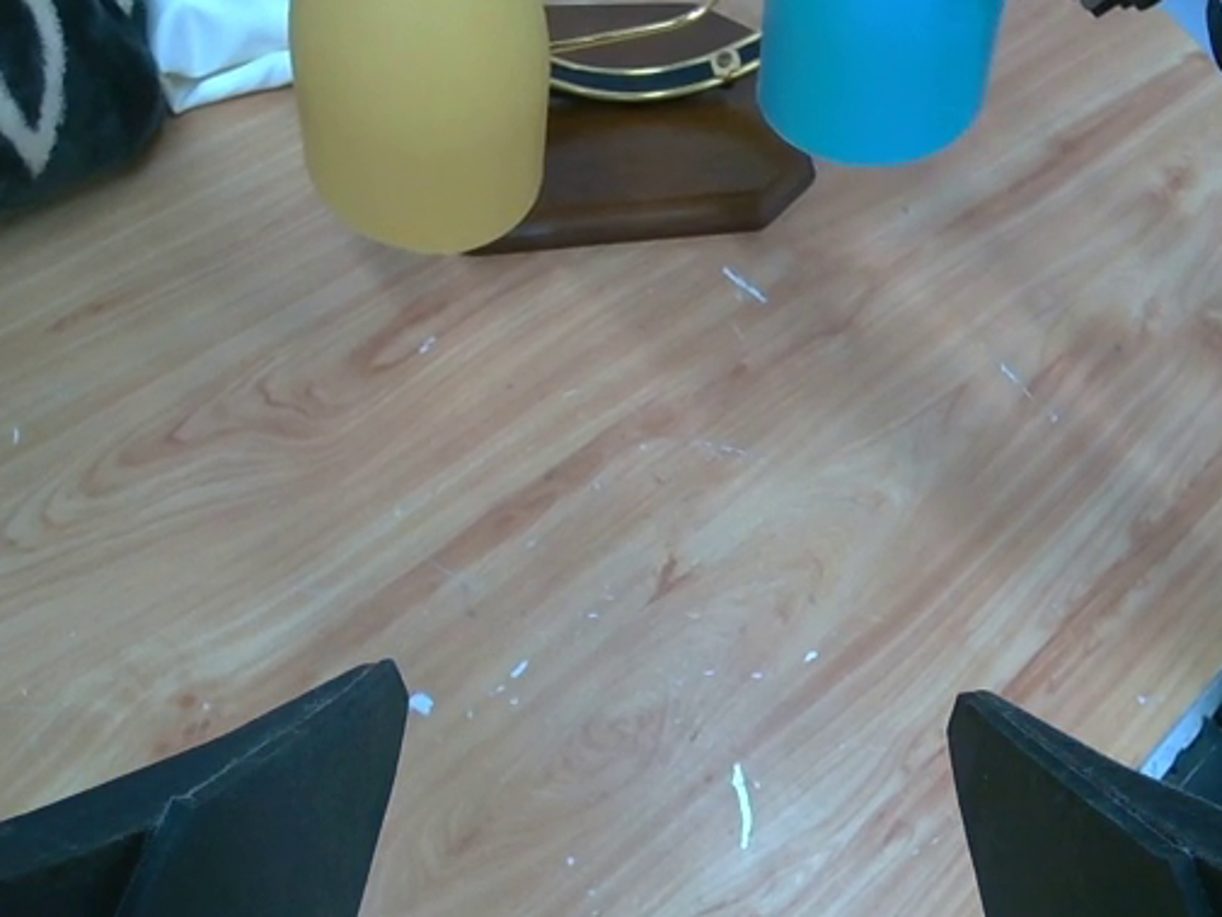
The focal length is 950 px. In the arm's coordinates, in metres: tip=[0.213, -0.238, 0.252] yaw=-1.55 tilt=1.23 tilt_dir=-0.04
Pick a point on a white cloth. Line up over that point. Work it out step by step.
White cloth: at (218, 42)
Where the gripper would land: (559, 835)
Offset right in the image ~ -0.179 m
Offset up in the image ~ 0.330 m
Image right, in the arm's axes = (cos(yaw), sin(yaw)) = (cos(-1.55), sin(-1.55)) = (0.021, -1.000)
Image up, in the arm's axes = (-sin(yaw), cos(yaw)) = (1.000, 0.021)
Move = offset right * image right + offset up * image up = -0.179 * (0.021, -1.000) + 0.330 * (1.000, 0.021) = (0.326, 0.186) m
Goal = tip + move = (0.213, -0.238) + (0.326, 0.186) = (0.539, -0.052) m
Distance to move = sqrt(0.326**2 + 0.186**2) = 0.375 m
Lined up before the move (within 0.02 m)? 0.375 >= 0.02, so no
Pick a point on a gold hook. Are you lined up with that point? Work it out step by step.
Gold hook: at (574, 42)
Where the gripper would land: (559, 835)
Offset right in the image ~ -0.023 m
Offset up in the image ~ 0.374 m
Image right, in the arm's axes = (cos(yaw), sin(yaw)) = (cos(-1.55), sin(-1.55)) = (0.021, -1.000)
Image up, in the arm's axes = (-sin(yaw), cos(yaw)) = (1.000, 0.021)
Move = offset right * image right + offset up * image up = -0.023 * (0.021, -1.000) + 0.374 * (1.000, 0.021) = (0.374, 0.031) m
Goal = tip + move = (0.213, -0.238) + (0.374, 0.031) = (0.587, -0.207) m
Distance to move = sqrt(0.374**2 + 0.031**2) = 0.375 m
Lined up (within 0.02 m)? 0.375 >= 0.02, so no
